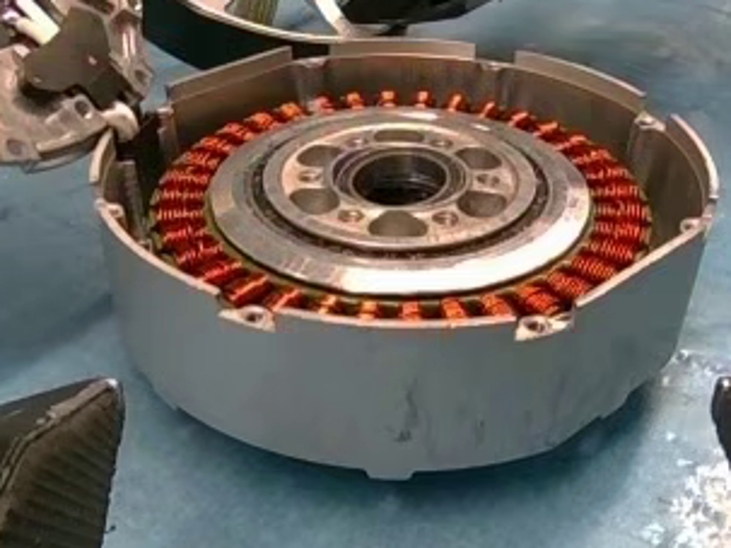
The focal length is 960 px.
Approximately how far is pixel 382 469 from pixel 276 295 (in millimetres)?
27

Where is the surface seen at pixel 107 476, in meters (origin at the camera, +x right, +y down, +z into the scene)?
(-0.027, 0.022, 0.099)

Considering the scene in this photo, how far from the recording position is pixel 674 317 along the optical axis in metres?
0.136

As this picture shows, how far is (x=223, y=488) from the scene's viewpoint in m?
0.131

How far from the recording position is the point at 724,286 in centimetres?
17.7

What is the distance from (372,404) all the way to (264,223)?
4.0 cm

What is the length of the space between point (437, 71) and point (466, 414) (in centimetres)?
8.7

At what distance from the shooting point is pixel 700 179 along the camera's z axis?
0.145 m

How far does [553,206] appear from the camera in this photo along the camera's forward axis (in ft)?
0.486

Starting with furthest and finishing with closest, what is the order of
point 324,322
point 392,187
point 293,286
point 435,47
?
1. point 435,47
2. point 392,187
3. point 293,286
4. point 324,322

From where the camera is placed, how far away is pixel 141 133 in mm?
158

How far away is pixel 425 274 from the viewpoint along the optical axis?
0.434 ft

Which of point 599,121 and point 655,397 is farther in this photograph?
point 599,121

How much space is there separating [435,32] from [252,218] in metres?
0.157

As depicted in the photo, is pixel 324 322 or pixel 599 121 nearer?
pixel 324 322

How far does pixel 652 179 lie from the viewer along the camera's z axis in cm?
16.0

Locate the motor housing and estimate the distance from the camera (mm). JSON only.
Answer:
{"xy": [401, 283], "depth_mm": 131}

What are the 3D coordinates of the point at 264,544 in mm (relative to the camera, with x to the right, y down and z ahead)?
(-13, 36, 122)
